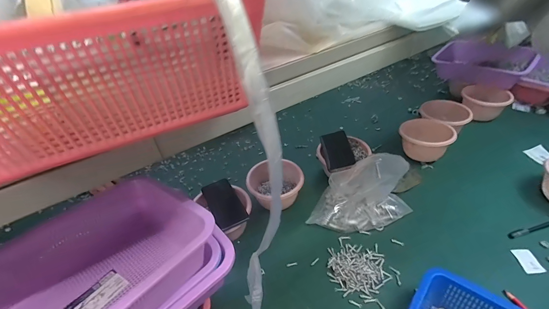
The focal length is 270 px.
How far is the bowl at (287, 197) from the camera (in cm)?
76.0
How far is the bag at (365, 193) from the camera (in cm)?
68.7
